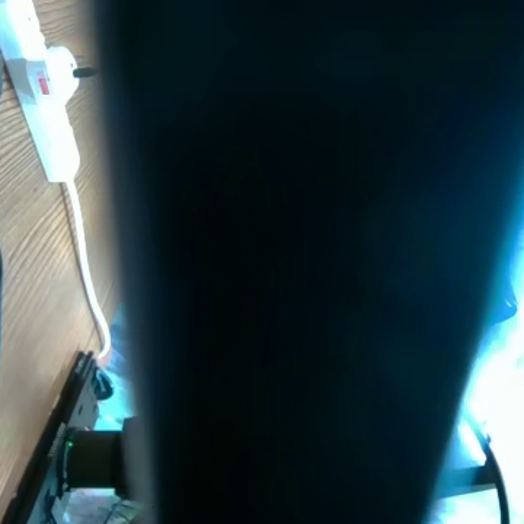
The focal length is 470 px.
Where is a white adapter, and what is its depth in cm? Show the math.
Pixel: (41, 66)
Edge pixels: (18, 95), (71, 76)
Apparent size = sqrt((71 - 18)^2 + (95 - 76)^2) = 56 px
Physical size ≈ 6.0 cm
Depth = focal length * physical size / apparent size = 470 * 6.0 / 56 = 50.4 cm
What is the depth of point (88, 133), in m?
0.706
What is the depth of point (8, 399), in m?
0.473
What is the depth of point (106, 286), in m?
0.763
